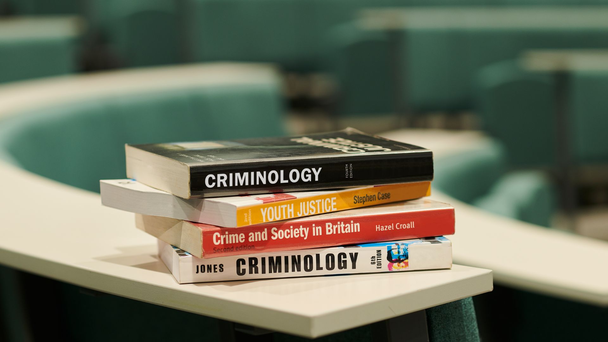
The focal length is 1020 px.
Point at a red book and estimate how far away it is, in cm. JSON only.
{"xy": [306, 231], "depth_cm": 88.3}
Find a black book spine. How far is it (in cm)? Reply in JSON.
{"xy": [311, 174], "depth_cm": 90.2}
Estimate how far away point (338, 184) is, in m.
0.913
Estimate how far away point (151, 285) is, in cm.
87.3
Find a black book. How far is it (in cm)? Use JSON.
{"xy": [276, 164], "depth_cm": 88.9}
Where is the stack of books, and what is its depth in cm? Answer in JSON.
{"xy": [285, 206], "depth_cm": 87.6}
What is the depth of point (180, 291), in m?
0.854
